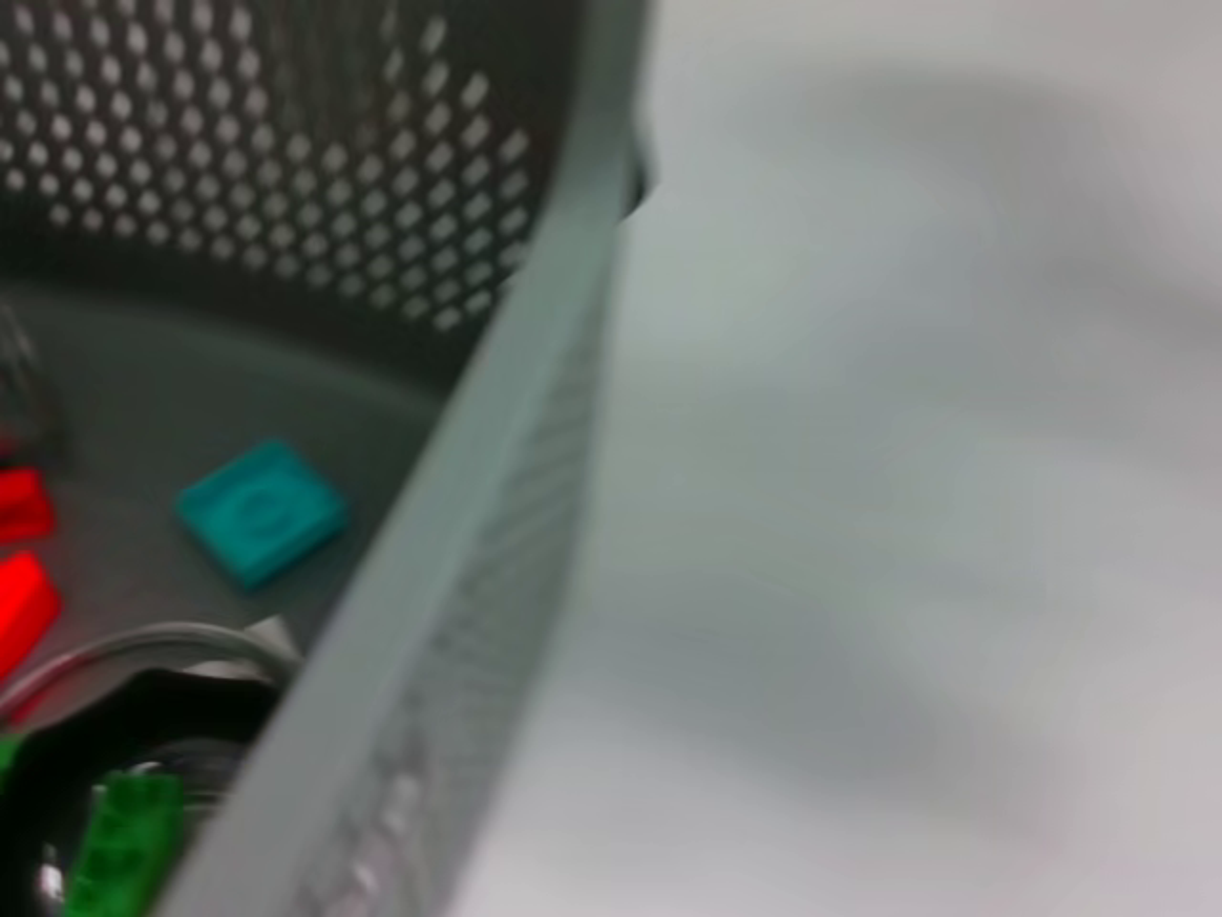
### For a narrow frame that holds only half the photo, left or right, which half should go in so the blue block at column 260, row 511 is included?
left

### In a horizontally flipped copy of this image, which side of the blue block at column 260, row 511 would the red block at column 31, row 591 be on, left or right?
right

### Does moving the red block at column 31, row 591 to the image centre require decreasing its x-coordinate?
no

